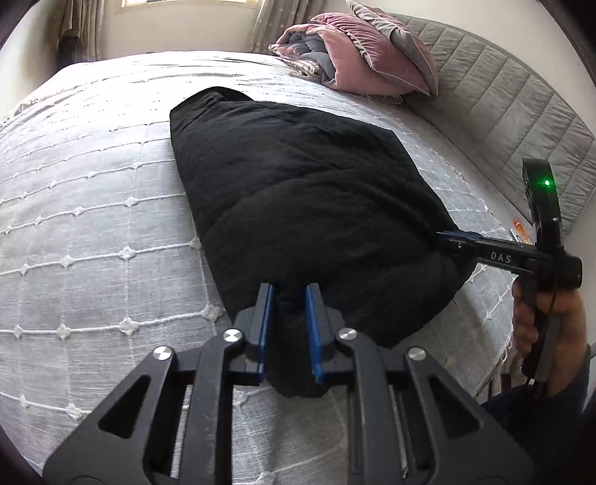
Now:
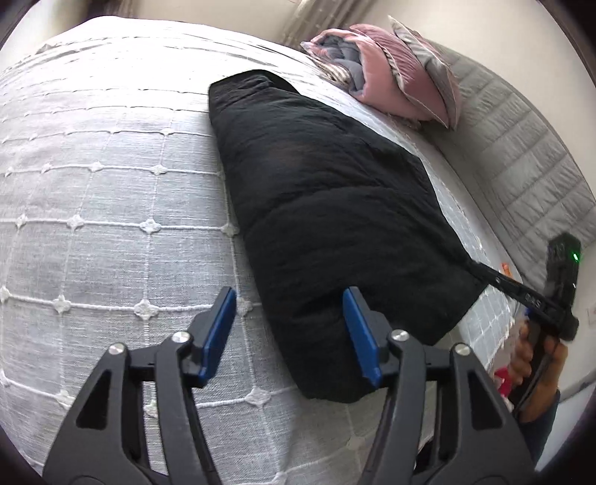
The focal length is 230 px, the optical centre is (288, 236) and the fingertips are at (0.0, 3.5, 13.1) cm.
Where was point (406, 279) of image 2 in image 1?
[360, 262]
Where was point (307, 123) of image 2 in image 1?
[251, 127]
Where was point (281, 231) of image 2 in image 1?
[225, 235]
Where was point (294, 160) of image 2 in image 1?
[237, 166]
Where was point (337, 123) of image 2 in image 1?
[286, 117]
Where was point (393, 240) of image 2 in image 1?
[343, 224]
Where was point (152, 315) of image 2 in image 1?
[134, 330]
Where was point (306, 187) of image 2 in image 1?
[247, 190]
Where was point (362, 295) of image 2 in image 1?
[320, 290]
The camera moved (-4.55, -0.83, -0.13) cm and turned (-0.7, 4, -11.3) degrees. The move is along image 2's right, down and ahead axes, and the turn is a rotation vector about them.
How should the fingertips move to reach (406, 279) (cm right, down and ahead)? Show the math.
In image 1: (360, 262)
Lens distortion: too large to triangulate
Estimated depth ≈ 14.2 cm
Right of the camera ≈ 8.2 cm
Down from the camera ≈ 2.9 cm
Offset = (right, down, depth) - fingertips = (8.2, 2.9, 14.2) - (0.0, 3.5, 13.1) = (8.2, -0.6, 1.1) cm
Would the fingertips close on that exact spot? no
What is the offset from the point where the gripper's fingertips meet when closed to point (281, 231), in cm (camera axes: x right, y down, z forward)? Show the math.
In image 1: (225, 235)
Lens distortion: small
Corrected for the turn = (225, 235) rotated by (0.7, -4, 11.3) degrees = (209, 218)
Disparity in x = 209 - 281 = -72 px
Pixels from centre = 209 - 288 = -79 px
Depth = (focal length · move right - pixels from centre · move ahead) / disparity = (230 · (-4.55) - (-79) · (-0.13)) / (-72) = (-1046.5 - 10.27) / (-72) = -1056.77 / (-72) = 14.7 cm
Right of the camera = (x - centre x) · depth / focal length = (281 - 288) · 14.7 / 230 = -0.4 cm
Down from the camera = (y - centre y) · depth / focal length = (231 - 236) · 14.7 / 230 = -0.3 cm
Offset = (right, down, depth) - fingertips = (-0.4, -0.3, 14.7) - (0.0, 3.5, 13.1) = (-0.4, -3.8, 1.6) cm
Would the fingertips close on that exact spot? no
